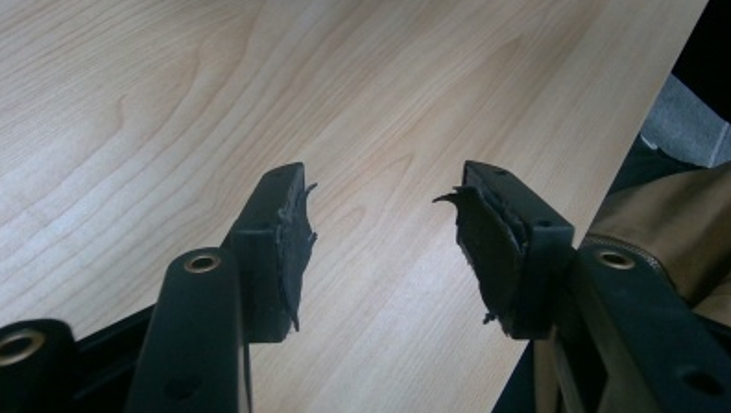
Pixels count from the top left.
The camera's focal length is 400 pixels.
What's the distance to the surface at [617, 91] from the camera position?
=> Around 32.8 centimetres.
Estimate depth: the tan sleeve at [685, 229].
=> Around 30.2 centimetres.
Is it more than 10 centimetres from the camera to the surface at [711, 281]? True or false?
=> True.
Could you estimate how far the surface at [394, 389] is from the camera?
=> Around 20.8 centimetres.
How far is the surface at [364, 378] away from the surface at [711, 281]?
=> Around 26.6 centimetres.
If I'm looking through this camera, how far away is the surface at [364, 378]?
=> Around 20.5 centimetres.
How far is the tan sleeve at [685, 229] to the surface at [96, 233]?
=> Around 38.3 centimetres.
